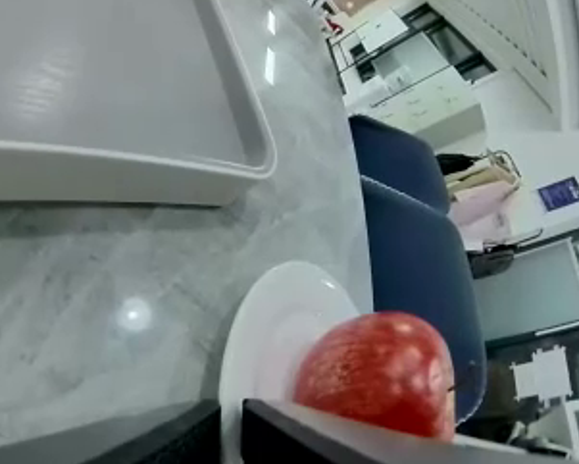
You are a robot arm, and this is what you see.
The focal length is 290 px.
How much larger is the depth of the plate at (279, 330) than that of the apple at (379, 372) (cm)? No need to be exact.
By about 2 cm.
whats closer to the camera the point at (201, 6) or the point at (60, 351)
The point at (60, 351) is the nearer one.
Depth to the point at (460, 172), please. Report lengths in cm. No need to be exact.
Roughly 280 cm from the viewpoint.
How far does the camera sit from the point at (254, 291) (cm)? No need to be exact.
Roughly 14 cm from the viewpoint.
Estimate depth: the point at (354, 399). Report lengths in cm. No need to be exact.
About 12 cm.
